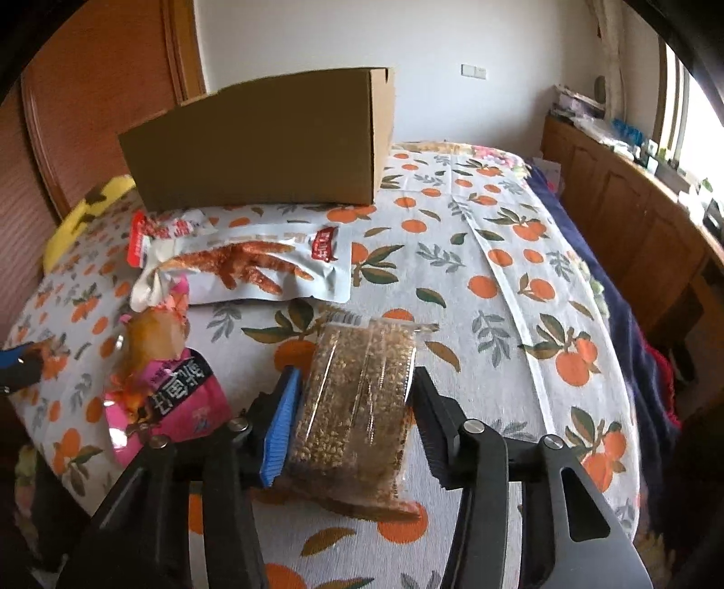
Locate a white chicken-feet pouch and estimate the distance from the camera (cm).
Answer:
[254,267], 16.9 cm

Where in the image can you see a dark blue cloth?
(602, 281)

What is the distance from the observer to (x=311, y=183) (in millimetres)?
231

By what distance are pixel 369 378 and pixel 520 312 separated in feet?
0.360

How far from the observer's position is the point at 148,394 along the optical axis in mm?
107

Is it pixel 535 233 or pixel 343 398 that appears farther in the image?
pixel 535 233

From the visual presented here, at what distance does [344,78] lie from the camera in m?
0.154

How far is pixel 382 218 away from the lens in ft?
0.742

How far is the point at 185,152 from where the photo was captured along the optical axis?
0.212m

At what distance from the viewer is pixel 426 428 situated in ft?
0.285

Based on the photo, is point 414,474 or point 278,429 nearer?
point 278,429

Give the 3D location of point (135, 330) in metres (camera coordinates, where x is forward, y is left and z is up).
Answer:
(0.116, 0.119, -0.017)

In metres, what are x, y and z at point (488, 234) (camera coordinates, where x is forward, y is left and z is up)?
(0.207, -0.111, 0.054)

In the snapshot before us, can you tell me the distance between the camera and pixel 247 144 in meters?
0.205

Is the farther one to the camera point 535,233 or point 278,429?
point 535,233

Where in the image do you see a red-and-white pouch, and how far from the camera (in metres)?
(159, 231), 0.208 metres

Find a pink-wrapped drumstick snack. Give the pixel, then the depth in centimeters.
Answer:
[159, 367], 10.8 centimeters

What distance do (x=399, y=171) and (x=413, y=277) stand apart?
0.578ft

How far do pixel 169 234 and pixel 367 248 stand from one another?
0.181 metres

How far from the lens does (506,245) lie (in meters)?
0.198

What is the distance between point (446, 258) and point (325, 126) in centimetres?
13.8
